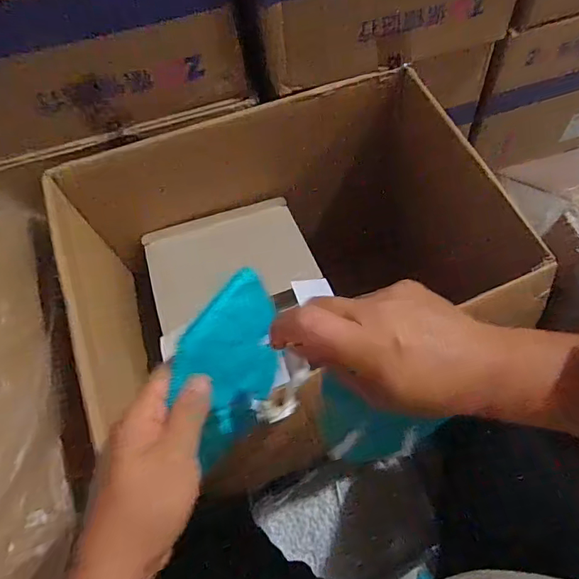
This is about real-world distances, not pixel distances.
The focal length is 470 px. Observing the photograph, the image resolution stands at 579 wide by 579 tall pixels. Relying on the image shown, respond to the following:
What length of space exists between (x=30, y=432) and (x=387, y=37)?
2.268 ft

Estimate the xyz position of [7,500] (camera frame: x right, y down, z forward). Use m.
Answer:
(-0.272, 0.208, 0.539)

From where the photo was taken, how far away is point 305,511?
0.93 m

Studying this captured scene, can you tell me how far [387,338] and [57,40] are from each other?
0.57m

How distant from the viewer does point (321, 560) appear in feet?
2.94

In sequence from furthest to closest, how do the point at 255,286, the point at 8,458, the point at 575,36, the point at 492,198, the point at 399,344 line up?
the point at 575,36, the point at 492,198, the point at 8,458, the point at 255,286, the point at 399,344

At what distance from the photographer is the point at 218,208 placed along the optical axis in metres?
0.86

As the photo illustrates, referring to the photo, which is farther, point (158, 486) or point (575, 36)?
point (575, 36)

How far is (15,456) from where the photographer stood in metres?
0.56

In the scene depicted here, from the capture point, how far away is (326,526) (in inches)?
35.94

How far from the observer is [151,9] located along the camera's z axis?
57.7 centimetres

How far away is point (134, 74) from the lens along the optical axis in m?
0.64

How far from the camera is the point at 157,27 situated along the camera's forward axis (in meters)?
0.59

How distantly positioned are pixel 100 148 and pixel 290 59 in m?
0.30

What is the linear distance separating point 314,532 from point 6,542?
55.1cm

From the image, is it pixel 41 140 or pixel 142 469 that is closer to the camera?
pixel 142 469

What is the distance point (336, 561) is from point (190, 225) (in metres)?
0.67

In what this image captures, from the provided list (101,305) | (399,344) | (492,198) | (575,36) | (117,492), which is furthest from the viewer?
(575,36)

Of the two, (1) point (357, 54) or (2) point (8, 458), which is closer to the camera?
(2) point (8, 458)

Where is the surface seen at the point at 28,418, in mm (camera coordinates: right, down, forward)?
(-281, 140, 592)

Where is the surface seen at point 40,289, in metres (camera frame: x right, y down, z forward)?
(-0.324, -0.005, 0.700)

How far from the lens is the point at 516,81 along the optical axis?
36.00 inches

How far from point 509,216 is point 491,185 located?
0.05m
